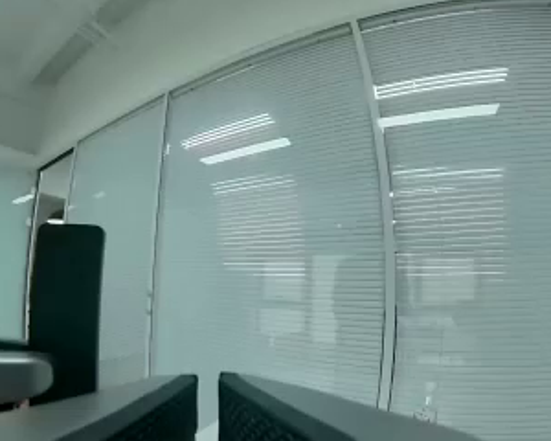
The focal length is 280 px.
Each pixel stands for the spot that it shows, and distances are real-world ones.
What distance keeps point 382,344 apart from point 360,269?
255mm

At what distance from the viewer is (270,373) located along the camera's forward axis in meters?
0.959

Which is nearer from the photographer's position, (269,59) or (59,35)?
(269,59)

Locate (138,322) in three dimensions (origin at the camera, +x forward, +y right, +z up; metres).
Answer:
(1.234, -0.686, -0.521)

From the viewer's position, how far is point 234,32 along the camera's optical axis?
1362mm

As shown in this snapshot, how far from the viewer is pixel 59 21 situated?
1.672m

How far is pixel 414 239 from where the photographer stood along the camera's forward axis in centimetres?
88.7

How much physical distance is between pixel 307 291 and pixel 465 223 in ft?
1.868

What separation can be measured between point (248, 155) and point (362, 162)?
47.3 cm

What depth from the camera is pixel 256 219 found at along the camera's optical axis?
44.19 inches

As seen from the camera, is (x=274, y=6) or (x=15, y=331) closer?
(x=274, y=6)

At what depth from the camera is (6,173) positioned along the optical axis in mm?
1948

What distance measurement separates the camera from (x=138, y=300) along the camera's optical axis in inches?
49.85

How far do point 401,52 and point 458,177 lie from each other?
55.4 centimetres

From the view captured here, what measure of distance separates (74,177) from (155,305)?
1.365 meters

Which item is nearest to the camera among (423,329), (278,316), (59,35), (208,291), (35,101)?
(423,329)

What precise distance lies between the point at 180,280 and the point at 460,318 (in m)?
1.093

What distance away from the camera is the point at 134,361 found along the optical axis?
3.923ft

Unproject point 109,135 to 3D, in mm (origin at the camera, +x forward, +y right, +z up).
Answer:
(1688, -1137, 627)

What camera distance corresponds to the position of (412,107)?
974 mm

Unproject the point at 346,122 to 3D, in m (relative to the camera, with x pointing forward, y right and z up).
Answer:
(1.058, 0.276, 0.375)

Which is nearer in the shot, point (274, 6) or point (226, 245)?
point (226, 245)

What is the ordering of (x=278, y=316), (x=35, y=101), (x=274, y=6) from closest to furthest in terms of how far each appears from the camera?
(x=278, y=316) → (x=274, y=6) → (x=35, y=101)
